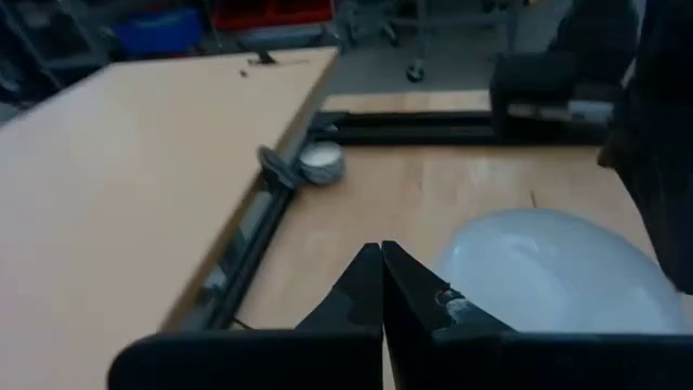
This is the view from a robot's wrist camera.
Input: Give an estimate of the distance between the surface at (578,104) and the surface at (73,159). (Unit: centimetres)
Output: Estimated: 75 cm.
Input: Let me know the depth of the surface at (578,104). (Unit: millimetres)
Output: Somewhere near 180 mm.
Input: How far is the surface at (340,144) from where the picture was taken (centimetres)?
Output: It's about 54 cm away.
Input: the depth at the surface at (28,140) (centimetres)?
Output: 70 cm or so.
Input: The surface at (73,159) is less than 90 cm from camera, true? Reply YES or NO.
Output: YES
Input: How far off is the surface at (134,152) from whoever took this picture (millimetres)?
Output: 607 mm, roughly.
